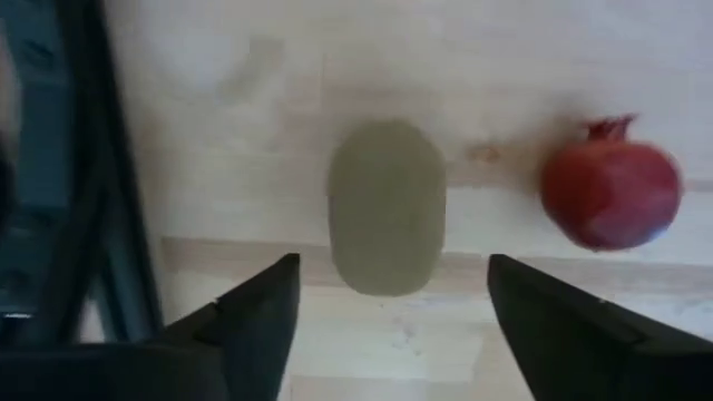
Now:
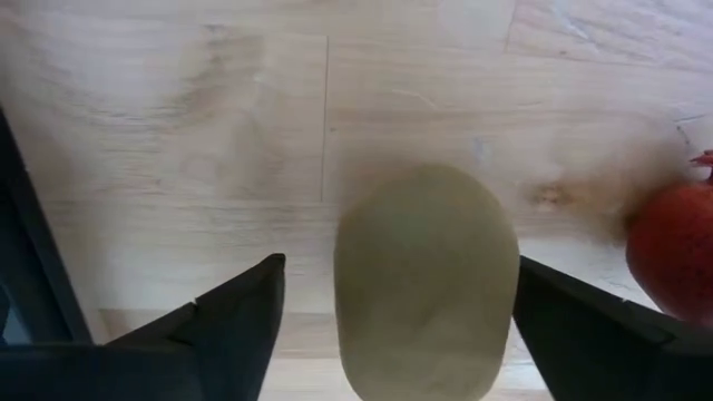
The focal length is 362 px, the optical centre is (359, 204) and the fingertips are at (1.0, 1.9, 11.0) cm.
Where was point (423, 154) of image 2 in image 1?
[392, 118]
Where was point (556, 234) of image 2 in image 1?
[489, 184]
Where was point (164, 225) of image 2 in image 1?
[215, 170]
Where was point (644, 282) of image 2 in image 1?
[554, 218]
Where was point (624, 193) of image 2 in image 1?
[536, 152]
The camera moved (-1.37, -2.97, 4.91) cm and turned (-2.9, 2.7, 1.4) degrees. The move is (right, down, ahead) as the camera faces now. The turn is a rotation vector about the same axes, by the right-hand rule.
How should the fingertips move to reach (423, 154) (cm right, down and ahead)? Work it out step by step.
In image 1: (392, 118)
Lens distortion: small
With the camera's turn undone = (392, 118) rotated by (2.9, -2.7, -1.4) degrees = (373, 98)
Shift in y = 98 - 154 = -56 px
Pixels from centre = 98 - 204 = -106 px
Depth = (focal length * move down - pixels from centre * move ahead) / shift = (362 * (-2.97) - (-106) * 4.91) / (-56) = (-1075.14 - (-520.46)) / (-56) = -554.68 / (-56) = 9.9 cm
Right of the camera = (x - centre x) * depth / focal length = (423 - 359) * 9.9 / 362 = 1.8 cm
Down from the camera = (y - centre y) * depth / focal length = (154 - 204) * 9.9 / 362 = -1.4 cm
From the fingertips = (right, down, depth) - fingertips = (1.8, -1.4, 9.9) - (1.0, 1.9, 11.0) = (0.8, -3.3, -1.1) cm
Is that point where the fingertips would close? no
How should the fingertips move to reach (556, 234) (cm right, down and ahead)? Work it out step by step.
In image 1: (489, 184)
Lens distortion: small
With the camera's turn undone = (489, 184) rotated by (2.9, -2.7, -1.4) degrees = (470, 163)
Shift in x = 470 - 556 = -86 px
Pixels from centre = 470 - 359 = 111 px
Depth = (focal length * move right - pixels from centre * move ahead) / shift = (362 * (-1.37) - 111 * 4.91) / (-86) = (-495.94 - 545.01) / (-86) = -1040.95 / (-86) = 12.1 cm
Right of the camera = (x - centre x) * depth / focal length = (556 - 359) * 12.1 / 362 = 6.6 cm
Down from the camera = (y - centre y) * depth / focal length = (234 - 204) * 12.1 / 362 = 1.0 cm
From the fingertips = (right, down, depth) - fingertips = (6.6, 1.0, 12.1) - (1.0, 1.9, 11.0) = (5.6, -0.9, 1.1) cm
Is that point where the fingertips would close? no
